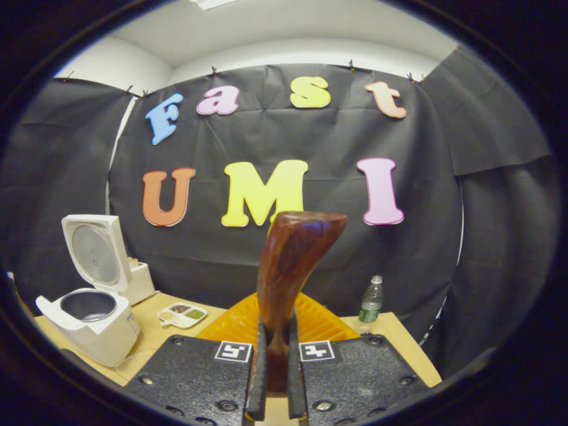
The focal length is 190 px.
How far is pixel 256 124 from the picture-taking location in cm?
79.1

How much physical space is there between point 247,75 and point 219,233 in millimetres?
1018

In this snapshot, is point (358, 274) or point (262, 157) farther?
point (262, 157)

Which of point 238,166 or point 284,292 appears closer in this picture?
point 284,292

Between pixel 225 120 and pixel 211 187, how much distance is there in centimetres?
39.2

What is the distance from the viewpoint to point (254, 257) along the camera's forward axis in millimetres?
723

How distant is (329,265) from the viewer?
68.3 centimetres

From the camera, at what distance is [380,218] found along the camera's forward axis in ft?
2.192

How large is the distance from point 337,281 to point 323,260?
0.383 ft

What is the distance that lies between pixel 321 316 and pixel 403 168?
2.642 ft

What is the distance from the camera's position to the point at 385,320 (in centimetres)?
50.5

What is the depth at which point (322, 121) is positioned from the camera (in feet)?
2.492

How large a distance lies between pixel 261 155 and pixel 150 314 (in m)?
0.866

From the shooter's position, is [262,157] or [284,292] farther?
[262,157]

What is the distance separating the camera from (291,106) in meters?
0.782

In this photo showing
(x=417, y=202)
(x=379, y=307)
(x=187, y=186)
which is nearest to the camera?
(x=379, y=307)

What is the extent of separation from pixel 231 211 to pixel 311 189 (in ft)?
1.110

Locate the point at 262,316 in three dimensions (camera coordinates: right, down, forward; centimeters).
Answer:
(-1.1, 6.6, 9.1)

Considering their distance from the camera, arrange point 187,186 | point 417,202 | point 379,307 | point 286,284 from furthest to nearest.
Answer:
1. point 187,186
2. point 417,202
3. point 379,307
4. point 286,284

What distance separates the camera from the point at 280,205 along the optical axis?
0.742m

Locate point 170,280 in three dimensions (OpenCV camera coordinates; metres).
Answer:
(-0.517, 0.352, 0.704)

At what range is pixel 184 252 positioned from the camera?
728 mm

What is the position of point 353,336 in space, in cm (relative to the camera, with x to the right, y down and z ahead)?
(3.9, 7.6, 7.7)
